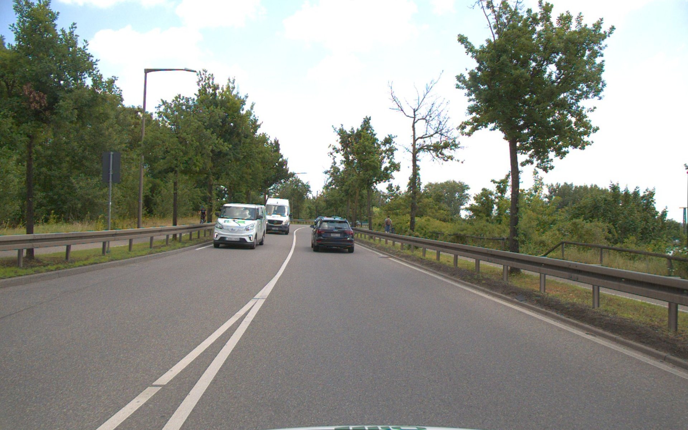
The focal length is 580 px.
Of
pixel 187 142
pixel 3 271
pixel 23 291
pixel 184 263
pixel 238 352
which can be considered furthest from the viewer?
pixel 187 142

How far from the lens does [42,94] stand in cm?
1386

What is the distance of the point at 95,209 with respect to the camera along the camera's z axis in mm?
30609

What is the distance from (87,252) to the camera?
17790 mm

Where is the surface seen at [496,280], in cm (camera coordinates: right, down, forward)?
(330, 147, 1299)

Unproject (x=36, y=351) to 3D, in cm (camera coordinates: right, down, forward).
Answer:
(-343, 146, 632)

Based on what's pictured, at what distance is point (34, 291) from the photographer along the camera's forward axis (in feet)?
35.6

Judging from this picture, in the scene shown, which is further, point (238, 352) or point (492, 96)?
point (492, 96)

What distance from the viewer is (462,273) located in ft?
49.0

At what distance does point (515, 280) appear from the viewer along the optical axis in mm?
13603

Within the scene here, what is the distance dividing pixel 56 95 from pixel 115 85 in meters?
1.42

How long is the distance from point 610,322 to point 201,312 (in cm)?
595

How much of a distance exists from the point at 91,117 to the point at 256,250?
394 inches

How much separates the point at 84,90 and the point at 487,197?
2393cm

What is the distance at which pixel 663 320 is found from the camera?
27.7 feet

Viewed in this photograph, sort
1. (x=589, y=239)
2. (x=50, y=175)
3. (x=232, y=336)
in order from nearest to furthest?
1. (x=232, y=336)
2. (x=589, y=239)
3. (x=50, y=175)

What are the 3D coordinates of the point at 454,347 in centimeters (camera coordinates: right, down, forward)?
(125, 154, 687)

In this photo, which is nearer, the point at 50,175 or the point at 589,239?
the point at 589,239

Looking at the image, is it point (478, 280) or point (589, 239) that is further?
point (589, 239)

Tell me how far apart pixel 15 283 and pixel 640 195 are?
2230cm

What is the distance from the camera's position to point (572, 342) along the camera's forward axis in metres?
7.26

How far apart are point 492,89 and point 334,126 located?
37.3m

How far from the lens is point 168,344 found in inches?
266
